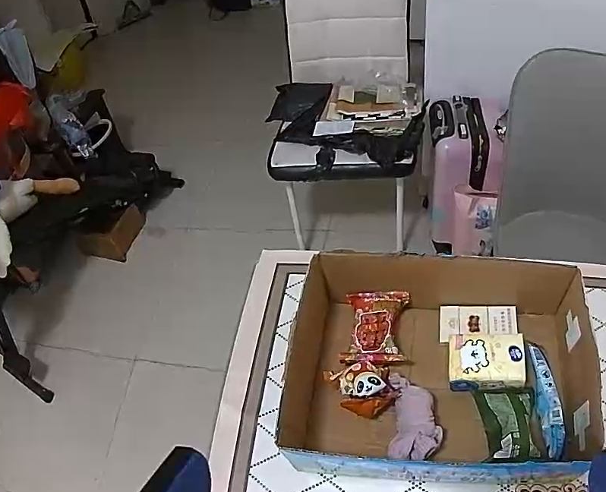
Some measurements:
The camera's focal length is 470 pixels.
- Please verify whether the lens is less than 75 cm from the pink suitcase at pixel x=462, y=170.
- No.
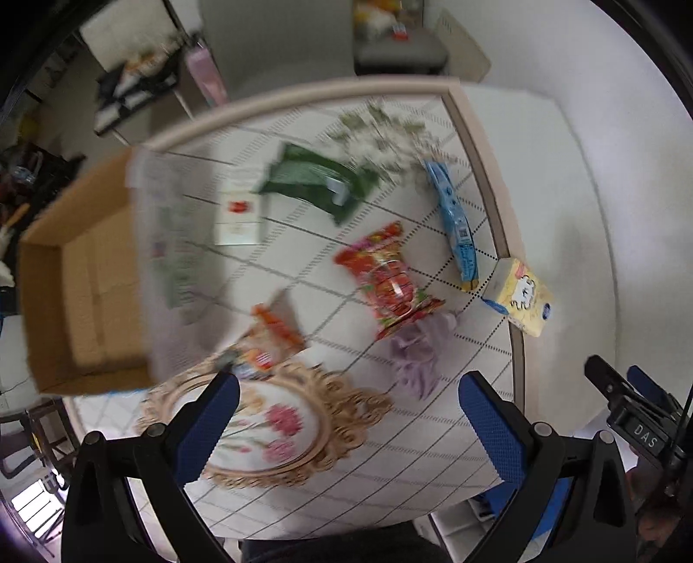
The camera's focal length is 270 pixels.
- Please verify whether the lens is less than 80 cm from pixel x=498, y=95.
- Yes.
